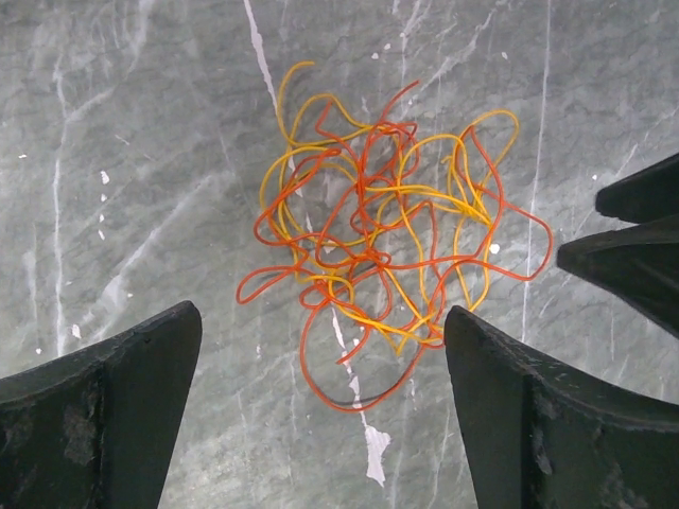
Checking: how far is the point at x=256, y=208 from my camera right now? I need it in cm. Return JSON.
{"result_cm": 26.4}
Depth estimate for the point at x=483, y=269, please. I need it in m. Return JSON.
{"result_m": 0.302}
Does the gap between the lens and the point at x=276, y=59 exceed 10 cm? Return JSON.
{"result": true}
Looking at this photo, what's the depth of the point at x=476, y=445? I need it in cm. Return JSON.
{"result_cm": 11.2}
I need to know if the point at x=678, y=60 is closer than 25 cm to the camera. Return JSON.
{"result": false}
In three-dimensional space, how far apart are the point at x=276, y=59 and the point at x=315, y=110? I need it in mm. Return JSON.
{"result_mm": 37}
